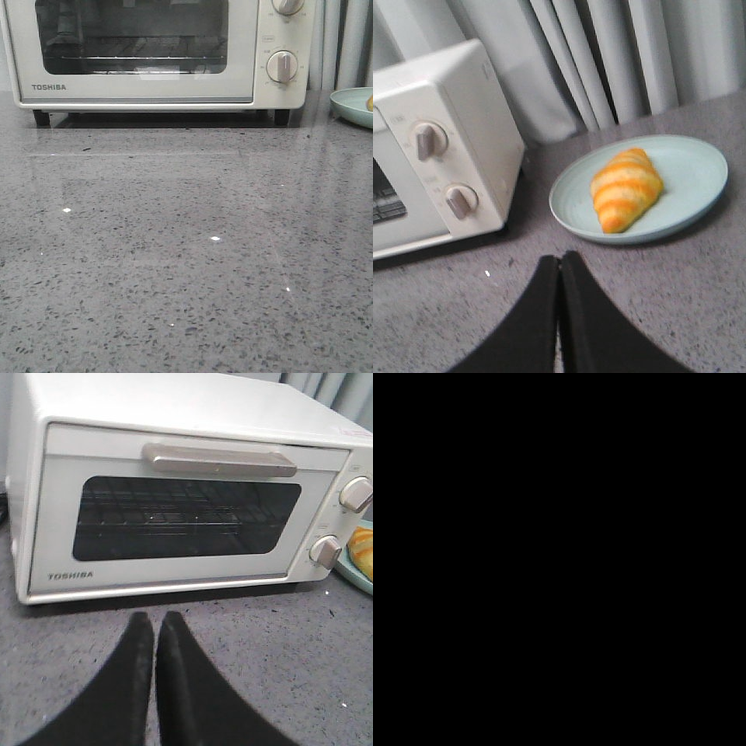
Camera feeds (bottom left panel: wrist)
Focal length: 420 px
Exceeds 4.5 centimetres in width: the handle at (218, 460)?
No.
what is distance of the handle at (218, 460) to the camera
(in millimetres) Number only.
339
